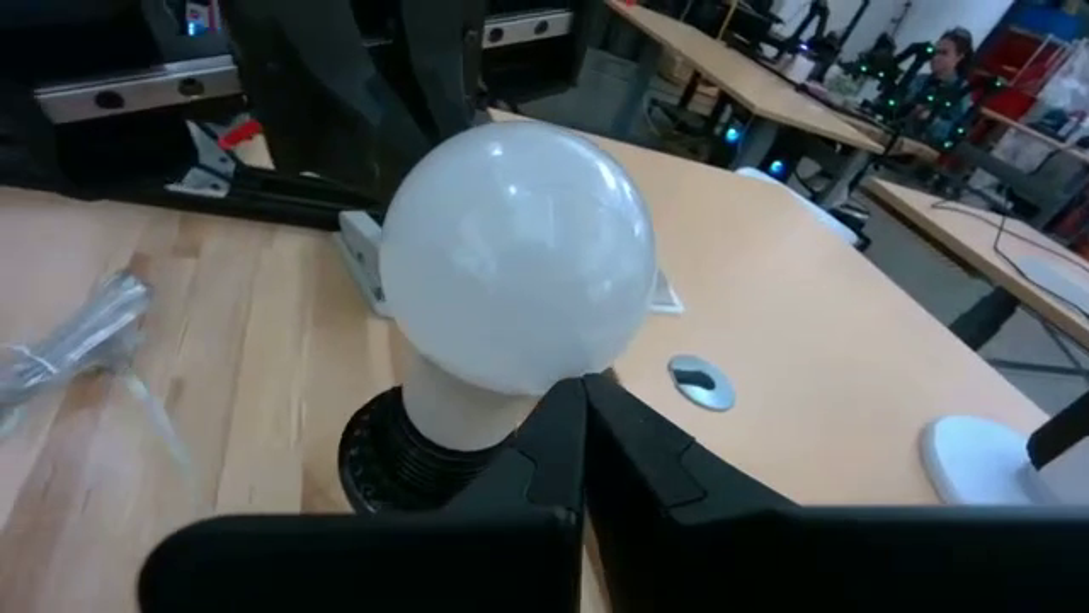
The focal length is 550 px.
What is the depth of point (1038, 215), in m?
3.999
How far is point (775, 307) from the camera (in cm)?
75.9
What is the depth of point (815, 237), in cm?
106.4
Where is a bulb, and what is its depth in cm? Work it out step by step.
Pixel: (519, 264)
Opposite edges: (518, 123), (518, 394)
Size in the image = 394 - 123 = 271 px
Real size: about 6.6 cm
Distance from the camera = focal length * real size / size in the image = 550 * 6.6 / 271 = 13.4 cm
